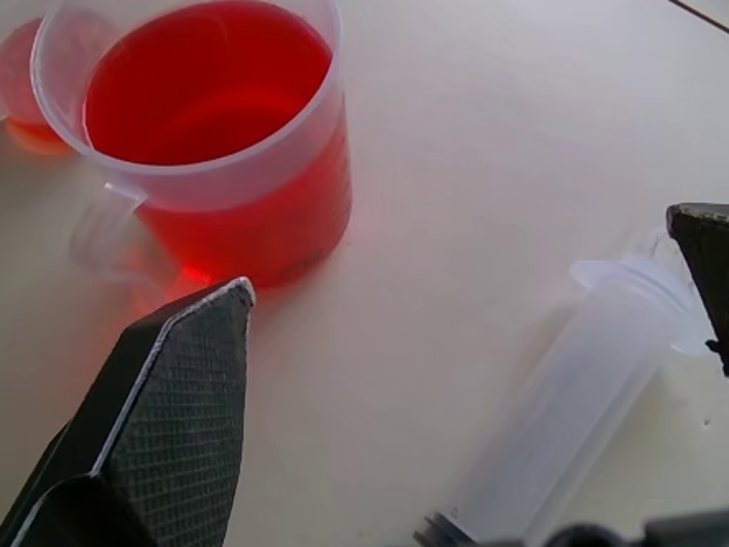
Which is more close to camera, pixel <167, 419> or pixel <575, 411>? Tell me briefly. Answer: Between pixel <575, 411> and pixel <167, 419>, the nearer to the camera turns out to be pixel <167, 419>.
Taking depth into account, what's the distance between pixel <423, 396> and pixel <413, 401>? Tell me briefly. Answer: A string stretched from pixel <423, 396> to pixel <413, 401> would measure 0.4 centimeters.
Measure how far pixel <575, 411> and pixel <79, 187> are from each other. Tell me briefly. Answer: From pixel <575, 411> to pixel <79, 187> it is 20.6 centimeters.
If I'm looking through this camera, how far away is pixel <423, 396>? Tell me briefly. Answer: Along the camera's viewing axis, pixel <423, 396> is 23.4 centimeters out.
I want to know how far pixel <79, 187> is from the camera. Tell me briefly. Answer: Pixel <79, 187> appears at a camera distance of 25.8 centimeters.
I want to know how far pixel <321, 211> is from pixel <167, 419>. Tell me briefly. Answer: Straight-line distance, pixel <321, 211> to pixel <167, 419>: 14.5 centimeters.
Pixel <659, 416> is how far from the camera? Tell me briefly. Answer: Pixel <659, 416> appears at a camera distance of 23.0 centimeters.
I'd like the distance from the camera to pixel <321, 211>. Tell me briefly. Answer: Seen from the camera, pixel <321, 211> lies at a depth of 21.4 centimeters.
